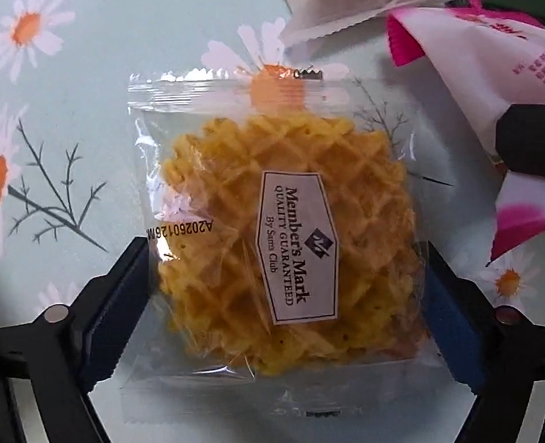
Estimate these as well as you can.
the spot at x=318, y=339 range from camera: 107 mm
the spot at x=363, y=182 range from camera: 111 mm
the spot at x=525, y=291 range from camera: 132 mm
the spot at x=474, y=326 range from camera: 71 mm
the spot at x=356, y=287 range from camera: 106 mm
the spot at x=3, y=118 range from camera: 126 mm
